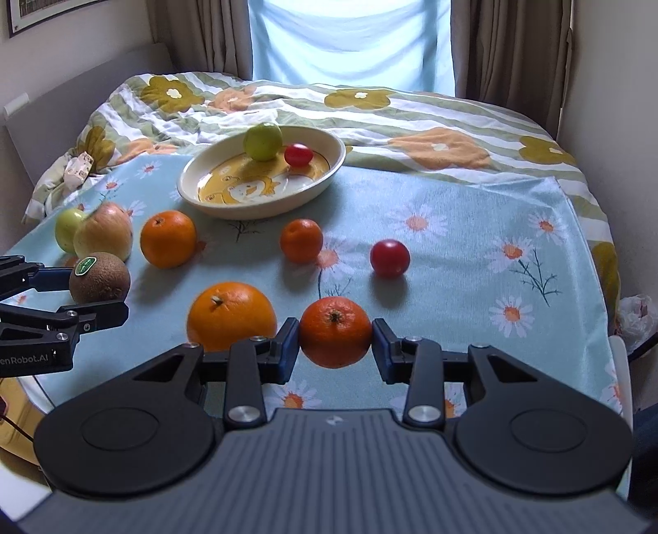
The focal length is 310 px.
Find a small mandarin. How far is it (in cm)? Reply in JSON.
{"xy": [334, 332], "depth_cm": 12.4}
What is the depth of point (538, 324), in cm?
19.7
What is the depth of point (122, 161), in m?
0.885
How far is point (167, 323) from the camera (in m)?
0.221
